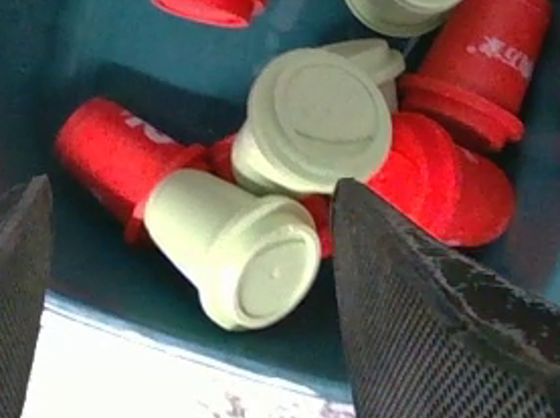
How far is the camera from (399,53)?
0.742 feet

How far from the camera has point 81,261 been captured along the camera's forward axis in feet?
0.722

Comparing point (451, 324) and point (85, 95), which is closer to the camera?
point (451, 324)

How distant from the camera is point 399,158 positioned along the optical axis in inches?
8.21

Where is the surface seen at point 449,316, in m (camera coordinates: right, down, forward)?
(0.018, 0.011, 0.089)

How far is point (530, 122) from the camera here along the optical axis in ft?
0.748

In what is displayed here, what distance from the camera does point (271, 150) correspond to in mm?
189

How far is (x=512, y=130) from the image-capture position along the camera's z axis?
219mm

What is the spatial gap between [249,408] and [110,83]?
0.119 metres

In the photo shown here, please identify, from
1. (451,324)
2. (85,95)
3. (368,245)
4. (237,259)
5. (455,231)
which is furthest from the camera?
(85,95)

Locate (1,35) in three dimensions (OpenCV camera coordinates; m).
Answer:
(-0.077, -0.048, 0.209)

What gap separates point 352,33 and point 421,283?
0.528ft

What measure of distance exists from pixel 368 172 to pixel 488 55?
0.053 meters

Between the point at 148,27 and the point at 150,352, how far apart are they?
0.110m

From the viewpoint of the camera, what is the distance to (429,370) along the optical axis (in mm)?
91

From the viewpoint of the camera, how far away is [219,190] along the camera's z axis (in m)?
0.211

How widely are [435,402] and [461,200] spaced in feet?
0.420

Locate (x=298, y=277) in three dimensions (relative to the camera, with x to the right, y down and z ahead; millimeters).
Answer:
(4, 17, 209)

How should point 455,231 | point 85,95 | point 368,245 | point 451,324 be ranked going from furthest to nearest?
point 85,95
point 455,231
point 368,245
point 451,324

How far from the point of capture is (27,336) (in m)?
0.128

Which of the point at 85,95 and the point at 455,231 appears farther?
the point at 85,95

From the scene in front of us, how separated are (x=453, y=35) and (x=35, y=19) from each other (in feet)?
0.396

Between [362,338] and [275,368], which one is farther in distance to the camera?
[275,368]
